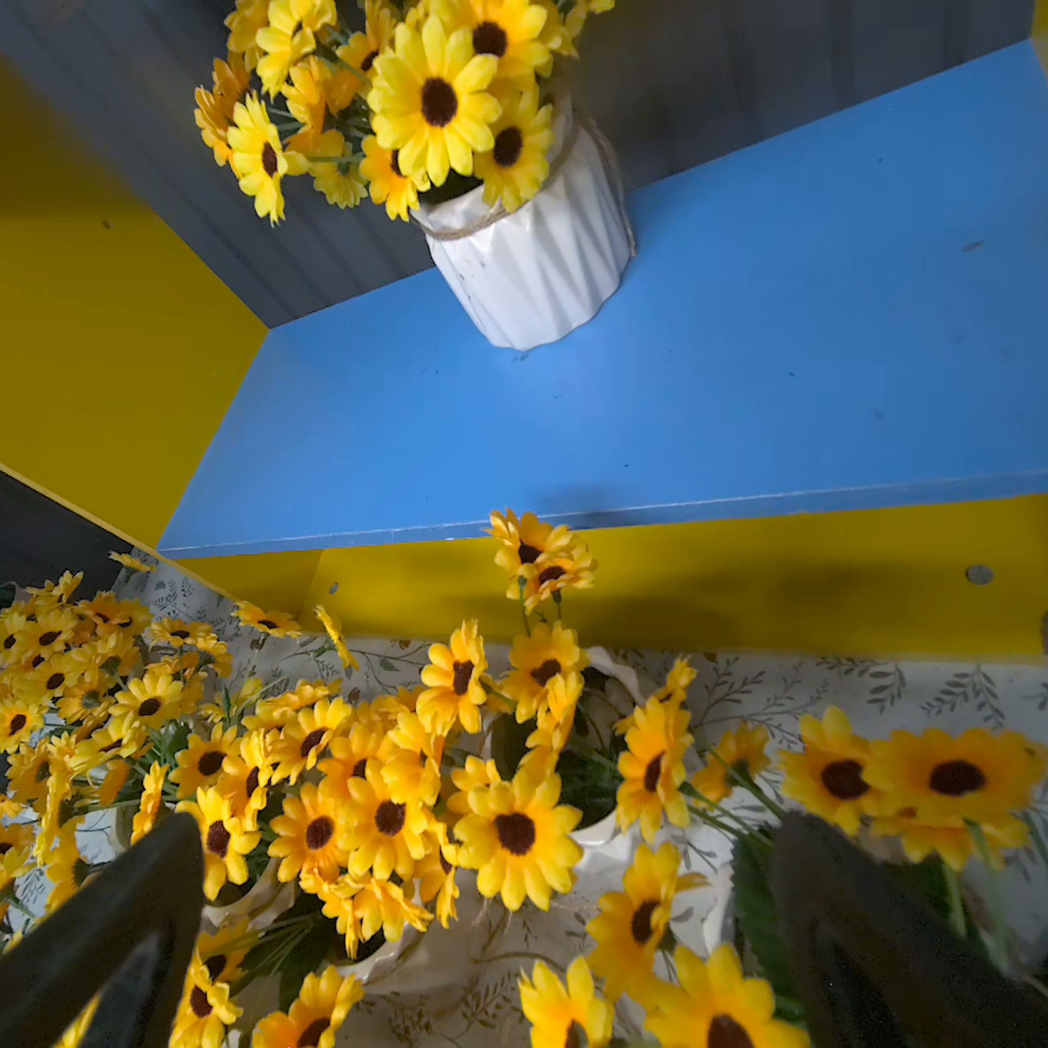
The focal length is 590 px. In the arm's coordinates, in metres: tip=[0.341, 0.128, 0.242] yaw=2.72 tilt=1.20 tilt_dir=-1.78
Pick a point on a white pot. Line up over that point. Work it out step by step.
White pot: at (532, 267)
Spot straight below the gripper: (649, 914)
Offset right in the image ≈ -0.006 m
Offset up in the image ≈ 0.229 m
Image right, in the arm's axes = (cos(yaw), sin(yaw)) = (cos(2.72), sin(2.72)) = (-0.912, 0.409)
Image up, in the arm's axes = (-sin(yaw), cos(yaw)) = (-0.409, -0.912)
Move = offset right × image right + offset up × image up = -0.006 × (-0.912, 0.409) + 0.229 × (-0.409, -0.912) = (-0.088, -0.211) m
Target = tip + move = (0.341, 0.128) + (-0.088, -0.211) = (0.253, -0.083) m
Distance to move = √((-0.088)² + (-0.211)²) = 0.229 m
Lined up already (within 0.02 m)? 0.229 ≥ 0.02, so no
